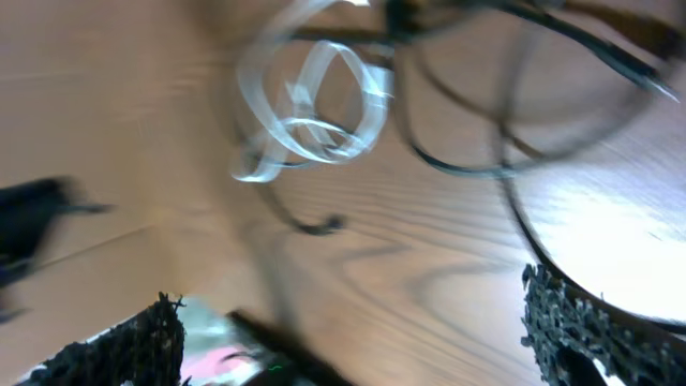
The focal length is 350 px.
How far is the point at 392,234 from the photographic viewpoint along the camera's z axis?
277 mm

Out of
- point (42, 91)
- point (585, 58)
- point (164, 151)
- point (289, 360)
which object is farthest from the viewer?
point (42, 91)

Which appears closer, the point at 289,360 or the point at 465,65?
the point at 465,65

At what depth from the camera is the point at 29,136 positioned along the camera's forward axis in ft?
2.30

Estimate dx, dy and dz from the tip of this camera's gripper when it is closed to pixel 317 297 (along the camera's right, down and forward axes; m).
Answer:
(-0.025, 0.088, 0.307)

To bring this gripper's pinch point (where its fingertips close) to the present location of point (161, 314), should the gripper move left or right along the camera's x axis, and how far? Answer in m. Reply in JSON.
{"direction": "left", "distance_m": 0.045}

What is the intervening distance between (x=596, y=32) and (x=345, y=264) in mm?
259

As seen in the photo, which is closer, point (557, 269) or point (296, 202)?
point (557, 269)

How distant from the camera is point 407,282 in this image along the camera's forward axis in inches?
11.14

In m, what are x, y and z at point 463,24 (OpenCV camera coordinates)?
(0.066, -0.089, 0.184)

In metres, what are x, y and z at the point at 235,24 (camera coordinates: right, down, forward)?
(-0.103, -0.165, 0.340)

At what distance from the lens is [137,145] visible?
780 millimetres

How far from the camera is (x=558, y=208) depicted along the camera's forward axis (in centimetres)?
18.0

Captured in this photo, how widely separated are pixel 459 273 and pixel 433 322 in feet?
0.19

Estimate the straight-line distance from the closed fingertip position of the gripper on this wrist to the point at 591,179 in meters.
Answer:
0.14

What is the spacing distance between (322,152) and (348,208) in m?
0.05

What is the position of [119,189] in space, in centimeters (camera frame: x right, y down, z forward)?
(-51.8, -0.5, 81.2)

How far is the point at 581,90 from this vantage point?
0.16m

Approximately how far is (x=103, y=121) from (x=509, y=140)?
87.9 centimetres

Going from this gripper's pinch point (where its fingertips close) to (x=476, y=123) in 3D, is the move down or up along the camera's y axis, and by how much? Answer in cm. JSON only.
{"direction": "up", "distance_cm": 7.3}

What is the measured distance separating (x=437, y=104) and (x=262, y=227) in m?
0.30

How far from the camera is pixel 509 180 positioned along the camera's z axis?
194mm

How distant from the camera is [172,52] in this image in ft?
1.55

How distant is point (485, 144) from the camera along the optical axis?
0.20 m

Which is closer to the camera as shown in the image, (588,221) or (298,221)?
(588,221)

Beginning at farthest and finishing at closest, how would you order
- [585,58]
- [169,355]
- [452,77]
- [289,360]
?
[289,360] > [452,77] > [585,58] > [169,355]

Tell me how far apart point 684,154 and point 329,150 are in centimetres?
21.9
